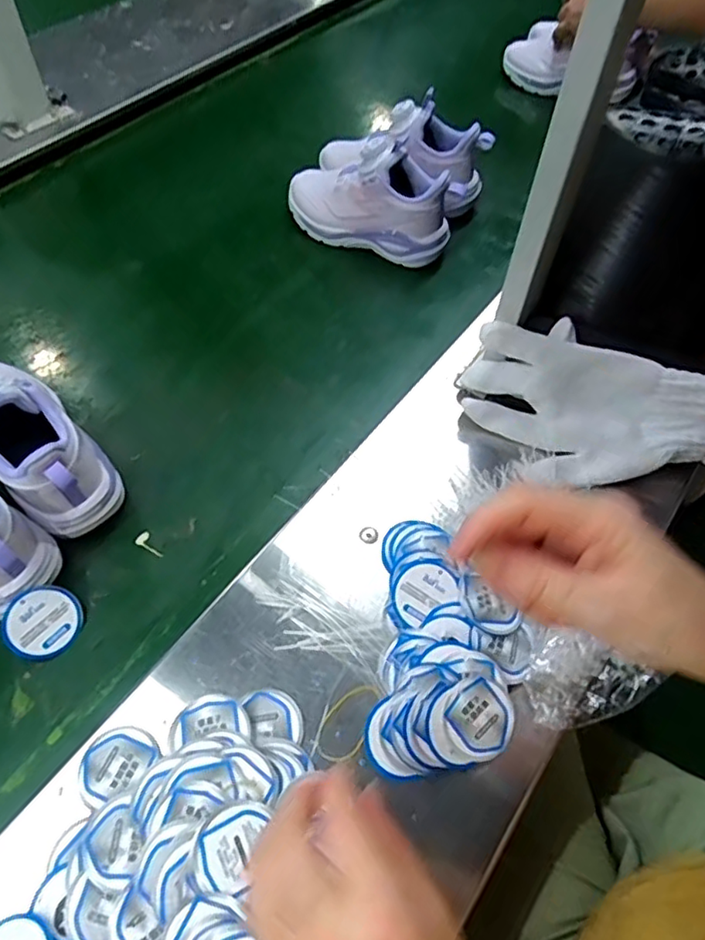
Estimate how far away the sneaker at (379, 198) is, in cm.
67.1
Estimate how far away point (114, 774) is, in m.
0.37
